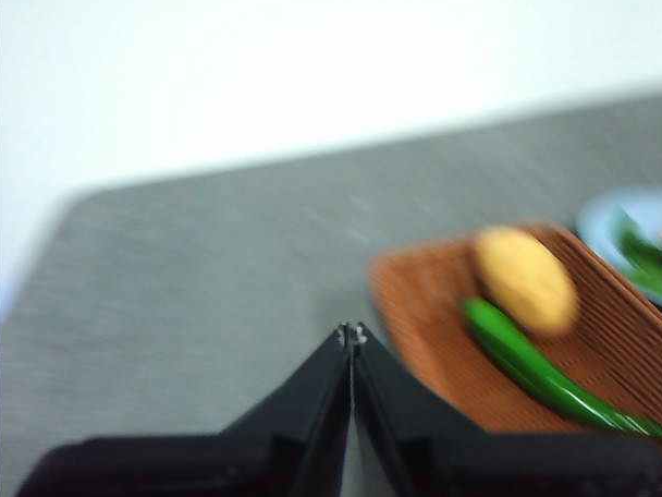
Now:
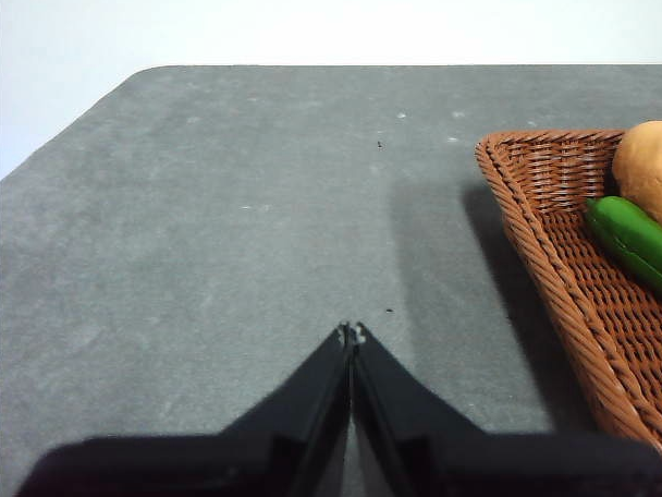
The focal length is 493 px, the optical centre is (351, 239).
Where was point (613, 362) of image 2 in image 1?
hidden
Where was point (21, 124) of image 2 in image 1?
out of view
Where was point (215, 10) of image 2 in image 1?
[131, 141]
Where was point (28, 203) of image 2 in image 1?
[0, 386]
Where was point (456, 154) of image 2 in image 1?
[363, 253]
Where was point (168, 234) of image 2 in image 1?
[129, 395]
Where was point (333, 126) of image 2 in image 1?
[256, 241]
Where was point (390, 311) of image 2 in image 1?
hidden
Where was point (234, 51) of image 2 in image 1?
[156, 171]
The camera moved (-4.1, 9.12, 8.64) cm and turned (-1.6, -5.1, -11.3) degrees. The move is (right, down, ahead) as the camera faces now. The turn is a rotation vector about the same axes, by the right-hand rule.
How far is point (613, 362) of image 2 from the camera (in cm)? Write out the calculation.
Same point in image 1: hidden, so can't triangulate
Estimated depth ≈ 19.3 cm
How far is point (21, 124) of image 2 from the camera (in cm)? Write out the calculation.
Same point in image 1: out of view, so can't triangulate
Estimated depth ≈ 75.1 cm
